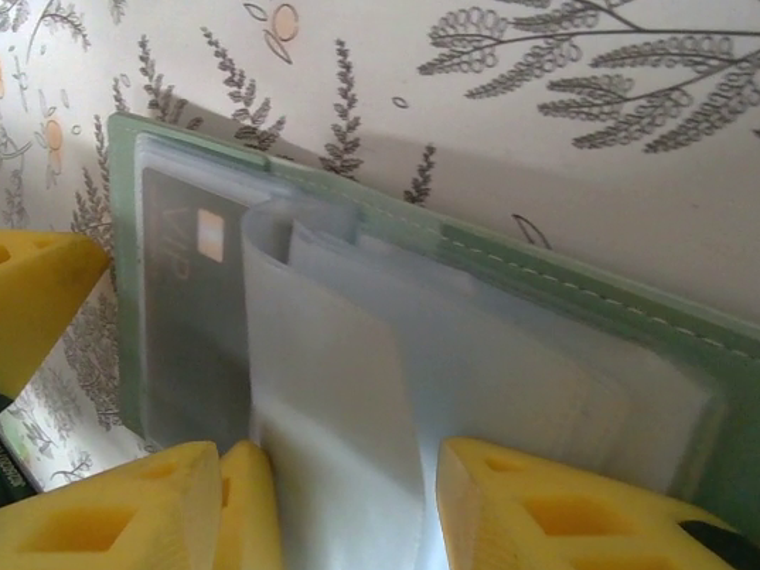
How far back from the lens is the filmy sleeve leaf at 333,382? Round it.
approximately 10 centimeters

